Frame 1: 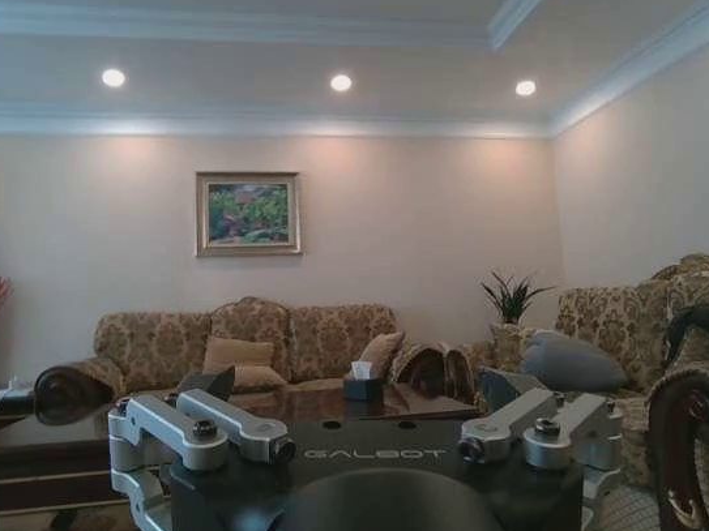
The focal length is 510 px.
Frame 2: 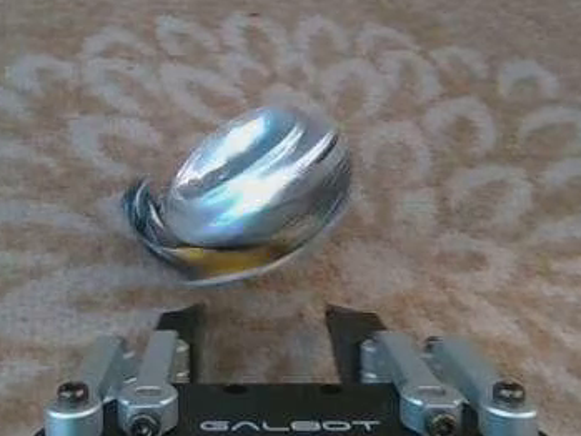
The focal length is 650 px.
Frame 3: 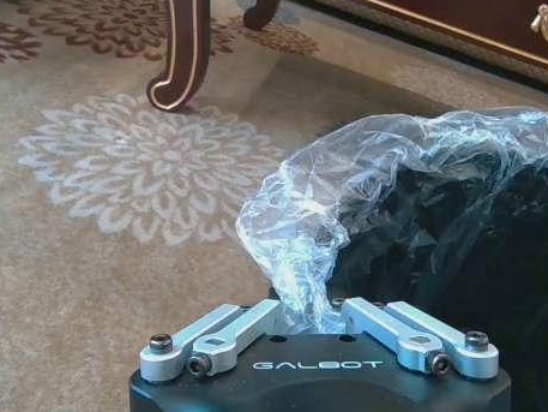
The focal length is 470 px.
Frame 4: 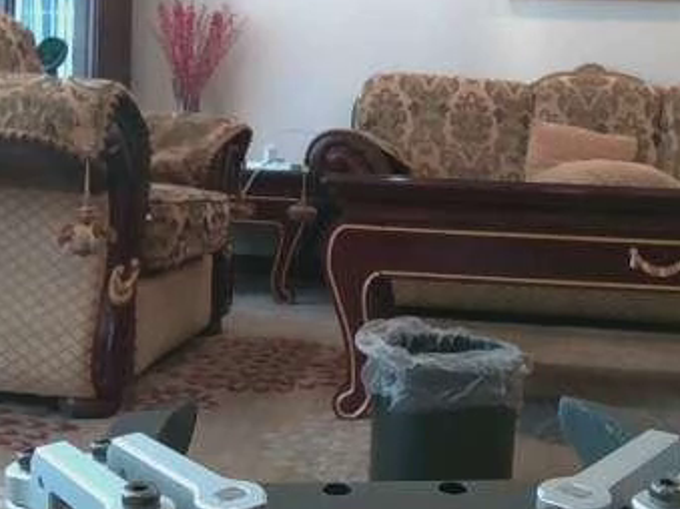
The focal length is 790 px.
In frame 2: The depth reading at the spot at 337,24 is 0.4 m.
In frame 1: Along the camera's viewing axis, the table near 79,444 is 1.5 m out.
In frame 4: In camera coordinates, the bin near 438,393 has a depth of 1.1 m.
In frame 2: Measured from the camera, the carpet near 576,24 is 0.5 m away.
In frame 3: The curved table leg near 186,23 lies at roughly 0.8 m from the camera.
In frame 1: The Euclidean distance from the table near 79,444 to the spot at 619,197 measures 3.6 m.
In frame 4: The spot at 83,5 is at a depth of 3.4 m.
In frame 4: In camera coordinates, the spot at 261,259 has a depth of 3.7 m.
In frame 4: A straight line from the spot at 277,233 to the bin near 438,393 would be 2.0 m long.
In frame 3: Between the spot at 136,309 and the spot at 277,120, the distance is 0.6 m.
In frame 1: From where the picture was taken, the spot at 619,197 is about 3.7 m away.
